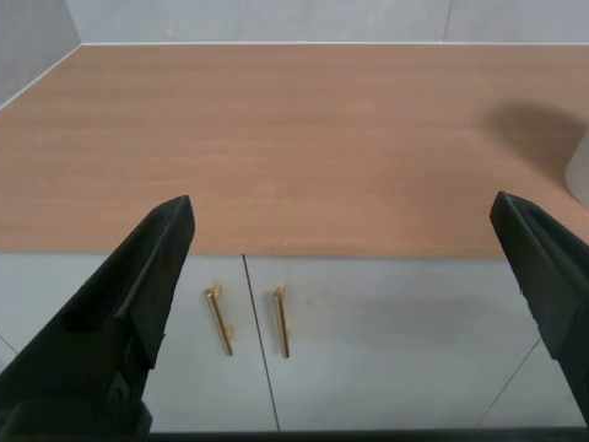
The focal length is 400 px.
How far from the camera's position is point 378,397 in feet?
2.55

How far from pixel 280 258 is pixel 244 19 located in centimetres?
63.7

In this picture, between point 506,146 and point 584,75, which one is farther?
point 584,75

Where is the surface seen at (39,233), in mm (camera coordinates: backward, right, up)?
(-452, -282, -14)

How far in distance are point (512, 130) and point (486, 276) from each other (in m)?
0.27

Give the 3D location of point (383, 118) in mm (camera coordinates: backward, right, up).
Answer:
(-618, 140, 160)

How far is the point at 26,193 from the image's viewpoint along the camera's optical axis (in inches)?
19.96

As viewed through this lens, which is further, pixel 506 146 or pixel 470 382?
pixel 470 382

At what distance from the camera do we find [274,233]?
1.422 ft

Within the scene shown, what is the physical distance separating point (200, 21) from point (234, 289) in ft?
2.13

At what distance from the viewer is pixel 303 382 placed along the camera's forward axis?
736 millimetres

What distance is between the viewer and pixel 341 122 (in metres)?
0.61

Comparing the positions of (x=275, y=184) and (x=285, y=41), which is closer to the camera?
(x=275, y=184)

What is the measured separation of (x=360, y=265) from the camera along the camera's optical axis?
0.44 metres

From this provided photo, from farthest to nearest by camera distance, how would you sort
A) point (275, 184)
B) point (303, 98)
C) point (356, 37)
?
point (356, 37)
point (303, 98)
point (275, 184)

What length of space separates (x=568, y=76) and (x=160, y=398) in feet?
3.37

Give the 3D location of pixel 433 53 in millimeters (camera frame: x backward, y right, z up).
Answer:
(-831, 296, 356)

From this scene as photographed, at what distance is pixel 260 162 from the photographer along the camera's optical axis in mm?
535

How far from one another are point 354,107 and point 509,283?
359 millimetres

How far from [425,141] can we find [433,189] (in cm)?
11.2

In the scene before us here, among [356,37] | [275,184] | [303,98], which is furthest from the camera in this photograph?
[356,37]

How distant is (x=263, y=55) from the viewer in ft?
2.73

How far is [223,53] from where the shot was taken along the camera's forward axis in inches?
33.43
